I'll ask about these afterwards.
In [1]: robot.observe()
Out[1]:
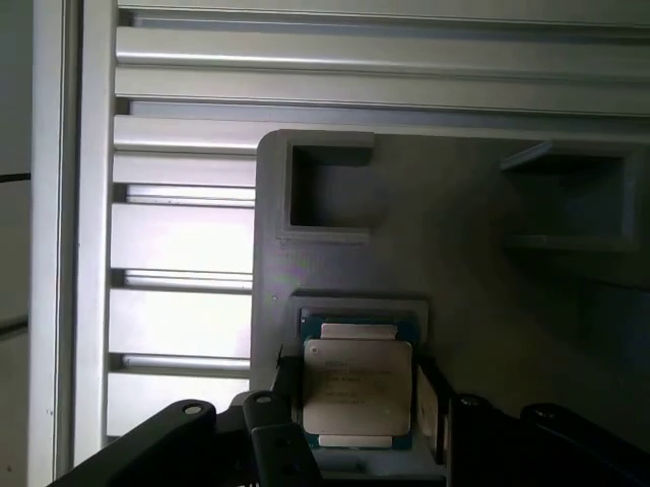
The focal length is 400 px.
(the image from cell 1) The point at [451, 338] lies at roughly 7.0 in from the camera.
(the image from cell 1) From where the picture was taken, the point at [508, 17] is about 7.1 in away.
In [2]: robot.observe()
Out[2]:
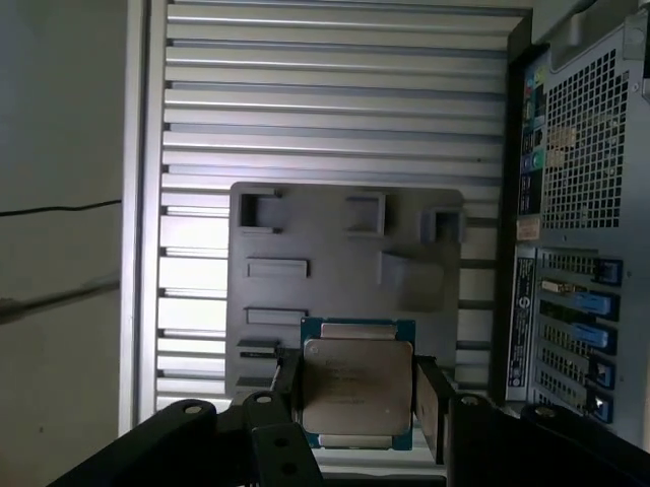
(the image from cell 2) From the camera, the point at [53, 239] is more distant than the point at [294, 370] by 42.5 in.
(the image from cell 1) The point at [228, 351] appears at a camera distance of 7.3 in.
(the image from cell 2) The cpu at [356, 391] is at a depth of 6.1 in.
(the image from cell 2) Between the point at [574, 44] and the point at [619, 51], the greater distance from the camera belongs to the point at [574, 44].
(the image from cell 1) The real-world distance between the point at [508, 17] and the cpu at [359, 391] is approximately 6.9 in.
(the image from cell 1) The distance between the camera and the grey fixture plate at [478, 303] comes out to 7.0 in.
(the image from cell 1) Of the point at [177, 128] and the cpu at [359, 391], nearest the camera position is the cpu at [359, 391].
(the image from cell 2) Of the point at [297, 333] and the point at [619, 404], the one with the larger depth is the point at [297, 333].
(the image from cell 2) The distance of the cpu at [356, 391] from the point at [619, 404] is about 6.9 in.
